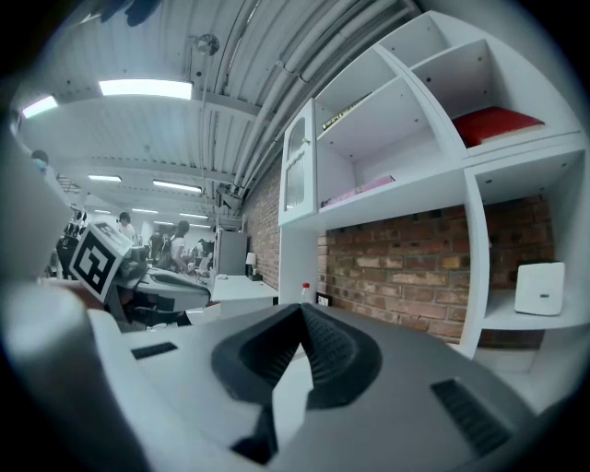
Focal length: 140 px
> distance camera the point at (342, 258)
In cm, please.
about 74.3 centimeters
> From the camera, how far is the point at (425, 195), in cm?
about 26.3 centimeters
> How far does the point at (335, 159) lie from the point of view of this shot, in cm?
about 55.7 centimeters
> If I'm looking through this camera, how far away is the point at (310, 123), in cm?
about 53.2 centimeters
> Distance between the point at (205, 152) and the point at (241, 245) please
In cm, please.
about 198.5 centimeters
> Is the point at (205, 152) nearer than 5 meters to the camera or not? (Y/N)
Y
